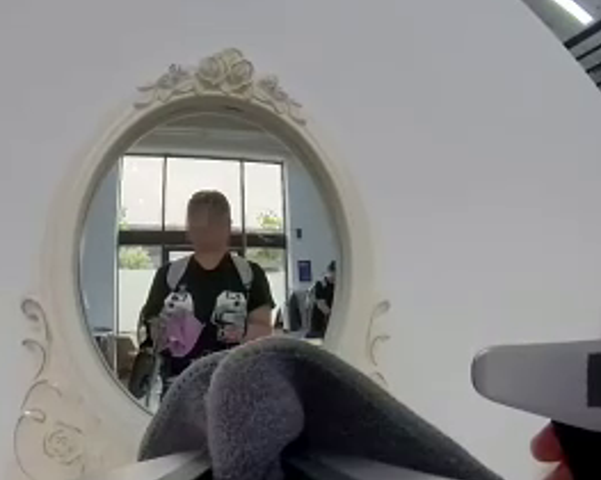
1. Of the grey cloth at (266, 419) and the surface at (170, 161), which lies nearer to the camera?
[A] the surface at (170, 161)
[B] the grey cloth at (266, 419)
[B]
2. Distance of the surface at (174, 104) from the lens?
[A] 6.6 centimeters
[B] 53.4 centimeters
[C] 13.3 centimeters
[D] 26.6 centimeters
[B]
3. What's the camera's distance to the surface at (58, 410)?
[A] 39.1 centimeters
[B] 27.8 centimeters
[A]
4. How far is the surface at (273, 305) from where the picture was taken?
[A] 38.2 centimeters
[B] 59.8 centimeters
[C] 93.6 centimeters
[B]
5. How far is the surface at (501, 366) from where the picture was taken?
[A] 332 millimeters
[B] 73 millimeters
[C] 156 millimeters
[C]
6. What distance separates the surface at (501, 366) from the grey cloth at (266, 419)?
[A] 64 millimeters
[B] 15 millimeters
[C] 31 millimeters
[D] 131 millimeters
[D]
